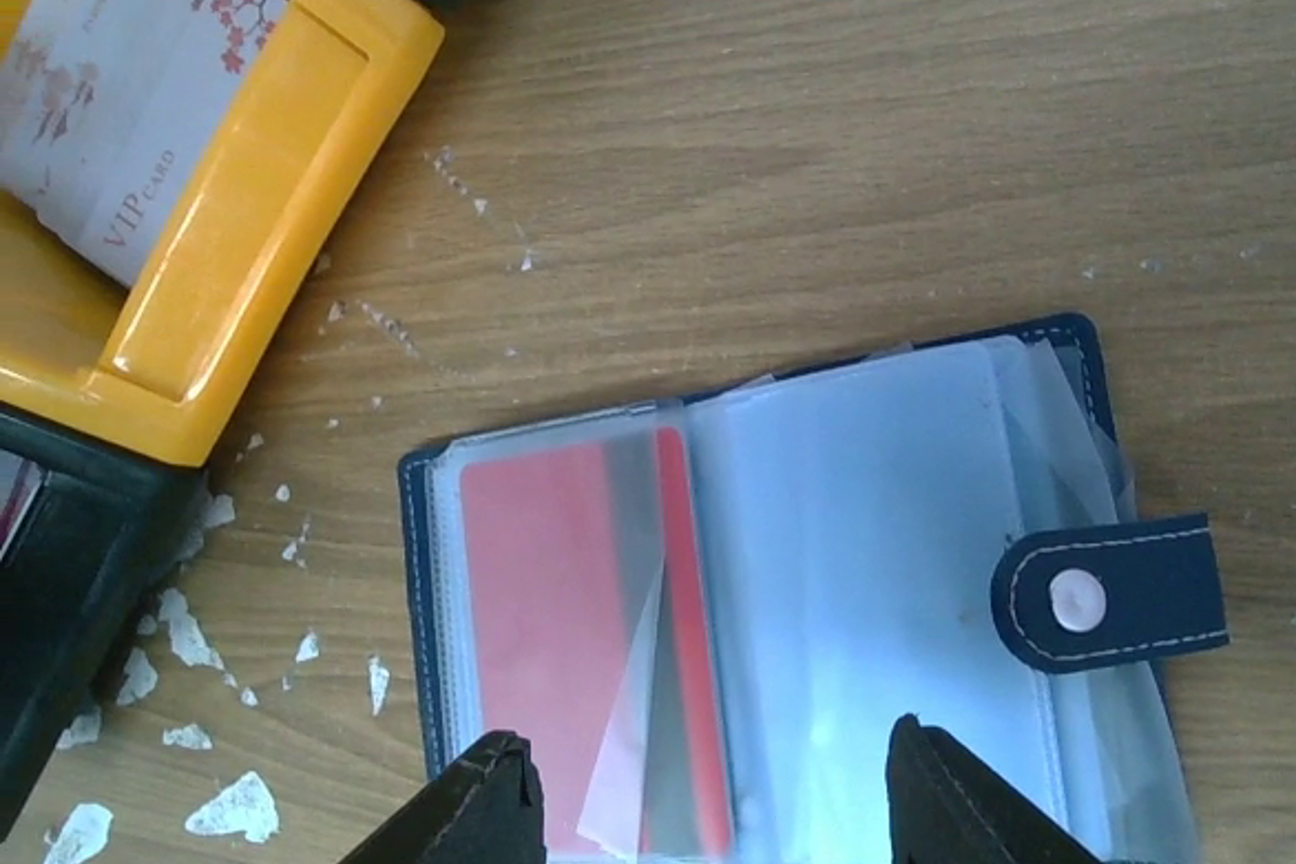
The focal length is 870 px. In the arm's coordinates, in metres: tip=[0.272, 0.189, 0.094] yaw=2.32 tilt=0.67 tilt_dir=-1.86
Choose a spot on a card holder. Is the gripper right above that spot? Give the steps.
Card holder: pixel (704, 591)
Where the gripper would land: (857, 694)
Offset right in the picture ≈ -0.030 m
Offset up in the picture ≈ 0.019 m
Picture right, in the arm's axes = (cos(yaw), sin(yaw)) = (cos(2.32), sin(2.32)) = (-0.681, 0.732)
Picture up, in the arm's axes = (-sin(yaw), cos(yaw)) = (-0.732, -0.681)
Move = offset right × picture right + offset up × picture up = -0.030 × (-0.681, 0.732) + 0.019 × (-0.732, -0.681) = (0.007, -0.035) m
Goal = tip + move = (0.272, 0.189) + (0.007, -0.035) = (0.279, 0.154) m
Length of the move = √(0.007² + (-0.035)²) = 0.036 m
Lined up (within 0.02 m)? 0.036 ≥ 0.02, so no
